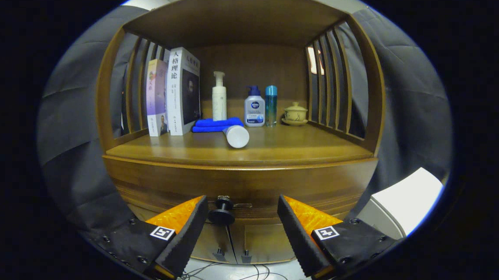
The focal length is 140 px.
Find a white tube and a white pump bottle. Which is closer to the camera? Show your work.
White tube: pixel (237, 136), depth: about 23.0 cm
White pump bottle: pixel (218, 90), depth: about 38.9 cm
Depths: 23.0 < 38.9
Closer: white tube
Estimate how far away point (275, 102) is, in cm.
40.9
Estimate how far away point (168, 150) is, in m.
0.23
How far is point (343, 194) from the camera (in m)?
0.19
